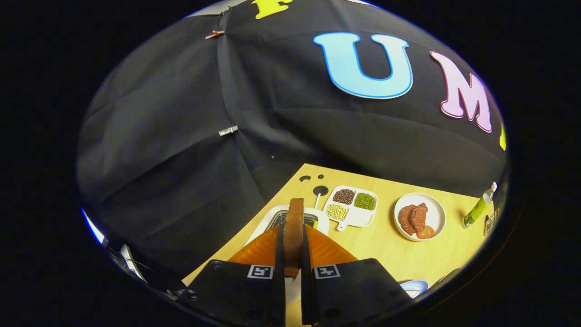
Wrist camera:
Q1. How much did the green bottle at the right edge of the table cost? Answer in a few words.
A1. Can't tell from the photo.

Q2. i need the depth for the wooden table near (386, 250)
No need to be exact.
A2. Approximately 271 millimeters.

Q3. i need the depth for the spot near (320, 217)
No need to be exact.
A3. Approximately 238 millimeters.

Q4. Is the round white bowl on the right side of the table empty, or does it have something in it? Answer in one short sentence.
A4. The bowl has reddish-brown pieces of what looks like food in it.

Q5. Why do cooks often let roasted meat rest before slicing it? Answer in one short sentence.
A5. Resting helps the meat keep more of its juices when it is cut.

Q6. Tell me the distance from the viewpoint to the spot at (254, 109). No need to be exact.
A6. Approximately 647 millimeters.

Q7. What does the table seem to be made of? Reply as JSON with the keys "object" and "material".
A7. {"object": "table", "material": "wood"}

